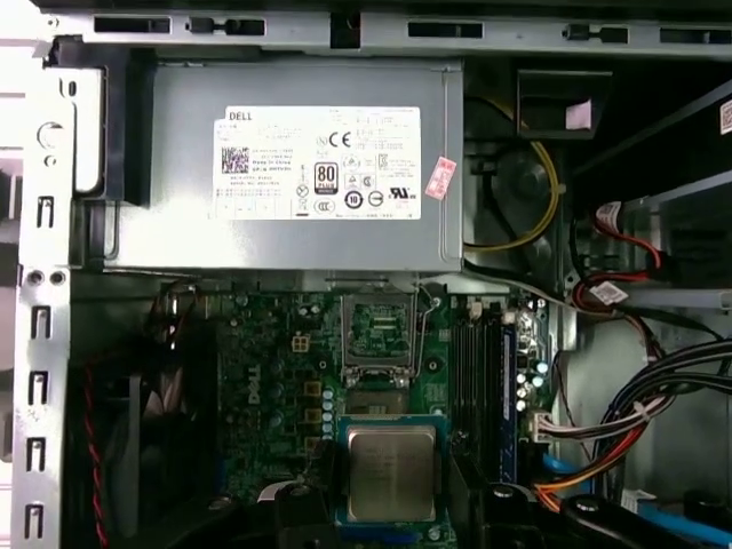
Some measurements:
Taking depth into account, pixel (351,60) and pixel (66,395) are sixteen centimetres apart.
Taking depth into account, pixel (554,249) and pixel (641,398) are eleven centimetres apart.
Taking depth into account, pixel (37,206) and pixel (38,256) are two centimetres apart.
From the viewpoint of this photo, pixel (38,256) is fifteen centimetres away.
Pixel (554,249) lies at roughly thirty-two centimetres from the camera.
